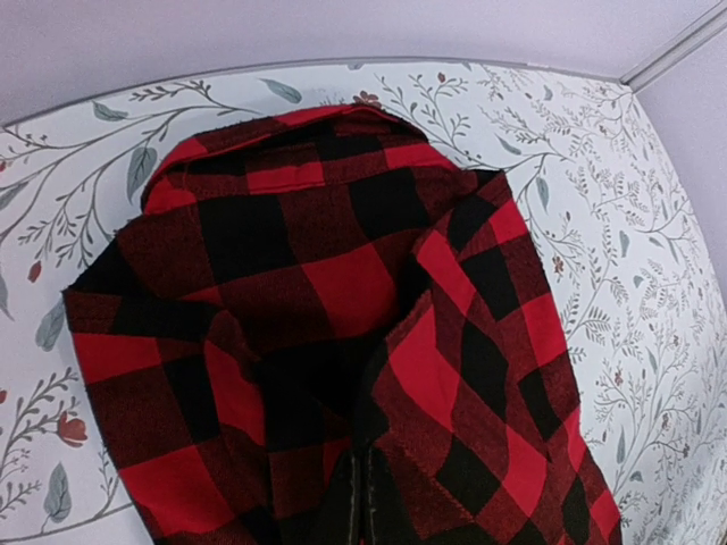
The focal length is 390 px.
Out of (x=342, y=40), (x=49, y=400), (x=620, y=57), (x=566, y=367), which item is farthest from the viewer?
(x=620, y=57)

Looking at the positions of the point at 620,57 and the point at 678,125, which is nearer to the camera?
the point at 620,57

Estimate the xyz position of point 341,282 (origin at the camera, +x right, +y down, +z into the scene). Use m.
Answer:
(-0.008, 0.007, 0.176)

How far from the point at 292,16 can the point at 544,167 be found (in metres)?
0.228

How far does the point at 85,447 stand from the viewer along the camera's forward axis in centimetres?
13.3

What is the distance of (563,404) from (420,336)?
121 millimetres

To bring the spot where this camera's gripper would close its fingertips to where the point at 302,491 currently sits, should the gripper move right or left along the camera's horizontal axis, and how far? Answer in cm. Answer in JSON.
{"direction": "left", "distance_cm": 2.3}

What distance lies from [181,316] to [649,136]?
1.958 ft

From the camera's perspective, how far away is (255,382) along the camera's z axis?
0.137 metres

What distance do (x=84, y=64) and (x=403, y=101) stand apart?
21.0 cm

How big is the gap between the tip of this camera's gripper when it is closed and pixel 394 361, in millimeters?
69

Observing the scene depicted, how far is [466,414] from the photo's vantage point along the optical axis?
17.8cm

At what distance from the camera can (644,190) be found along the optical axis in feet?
1.200

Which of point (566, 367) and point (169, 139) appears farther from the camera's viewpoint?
point (566, 367)

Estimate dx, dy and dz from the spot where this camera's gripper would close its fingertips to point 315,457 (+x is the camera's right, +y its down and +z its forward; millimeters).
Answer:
(-17, 20, 41)

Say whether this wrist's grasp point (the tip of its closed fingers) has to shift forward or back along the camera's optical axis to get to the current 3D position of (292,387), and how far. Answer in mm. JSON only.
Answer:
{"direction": "forward", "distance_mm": 42}

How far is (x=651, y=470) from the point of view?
256 mm

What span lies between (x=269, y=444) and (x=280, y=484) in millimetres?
18

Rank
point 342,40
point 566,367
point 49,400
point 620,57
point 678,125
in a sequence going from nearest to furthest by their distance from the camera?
point 49,400 → point 566,367 → point 342,40 → point 620,57 → point 678,125

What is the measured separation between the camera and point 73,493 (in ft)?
0.405

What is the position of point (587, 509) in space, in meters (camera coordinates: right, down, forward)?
(0.149, 0.159, 0.189)

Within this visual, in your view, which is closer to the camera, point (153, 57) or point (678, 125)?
point (153, 57)

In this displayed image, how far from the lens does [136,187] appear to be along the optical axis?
0.175 m

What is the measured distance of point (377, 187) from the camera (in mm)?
200

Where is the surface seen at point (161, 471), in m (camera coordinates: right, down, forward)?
(-0.081, 0.084, 0.130)

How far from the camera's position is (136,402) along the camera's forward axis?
0.439 feet

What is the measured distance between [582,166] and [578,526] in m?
0.303
